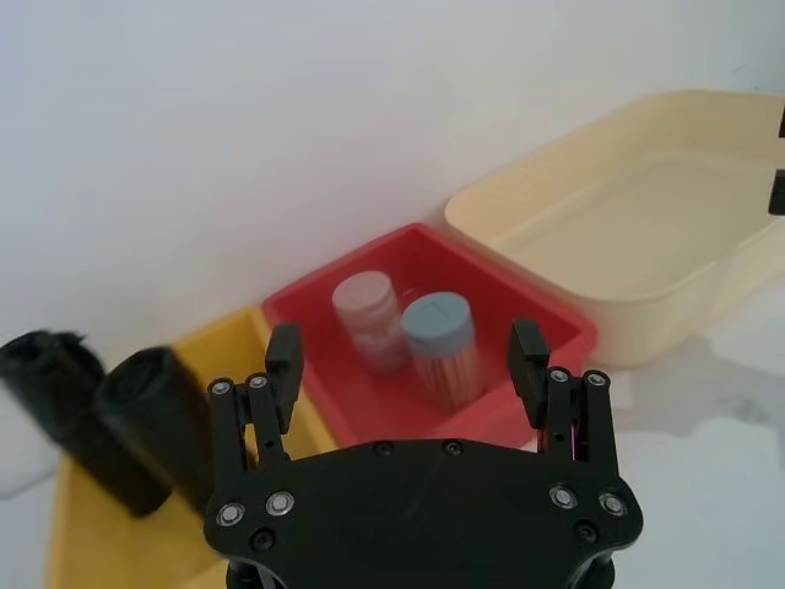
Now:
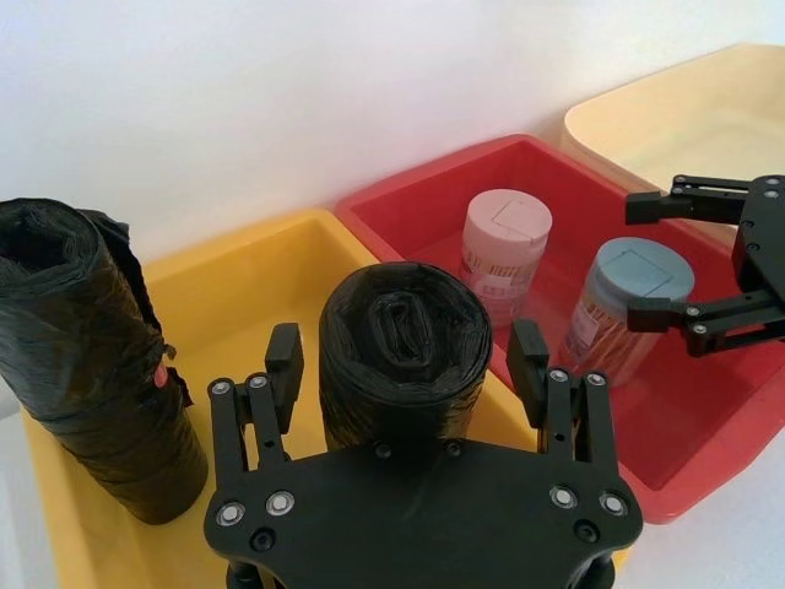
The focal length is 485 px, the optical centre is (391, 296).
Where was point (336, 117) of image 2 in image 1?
[244, 249]
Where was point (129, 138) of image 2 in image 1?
[112, 291]
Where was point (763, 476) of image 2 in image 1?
hidden
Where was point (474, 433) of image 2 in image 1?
[317, 444]
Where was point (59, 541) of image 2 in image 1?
[62, 507]
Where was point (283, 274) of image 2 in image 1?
[236, 354]
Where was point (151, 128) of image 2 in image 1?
[123, 284]
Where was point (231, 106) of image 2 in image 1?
[168, 261]
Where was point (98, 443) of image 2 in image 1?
[83, 456]
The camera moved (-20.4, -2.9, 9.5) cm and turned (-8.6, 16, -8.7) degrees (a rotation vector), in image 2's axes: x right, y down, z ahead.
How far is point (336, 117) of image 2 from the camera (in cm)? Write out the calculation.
Match in image 1: (244, 249)
Lens distortion: small
With the camera's turn undone = (244, 249) rotated by (8.6, -16, 8.7) degrees = (87, 124)
Disparity in x = 87 − 336 = -249 px
Pixels from centre = 87 − 391 = -304 px
Depth = (focal length × move right − pixels from centre × move ahead) ÷ disparity = (485 × (-20.4) − (-304) × 9.5) ÷ (-249) = (-9894 − (-2888)) ÷ (-249) = -7006 ÷ (-249) = 28.1 cm
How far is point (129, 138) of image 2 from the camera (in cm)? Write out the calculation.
Match in image 1: (112, 291)
Lens distortion: small
With the camera's turn undone = (112, 291) rotated by (8.6, -16, 8.7) degrees = (-108, 141)
Disparity in x = -108 − 129 = -237 px
Pixels from centre = -108 − 391 = -499 px
Depth = (focal length × move right − pixels from centre × move ahead) ÷ disparity = (485 × (-20.4) − (-499) × 9.5) ÷ (-237) = (-9894 − (-4740.5)) ÷ (-237) = -5153.5 ÷ (-237) = 21.7 cm
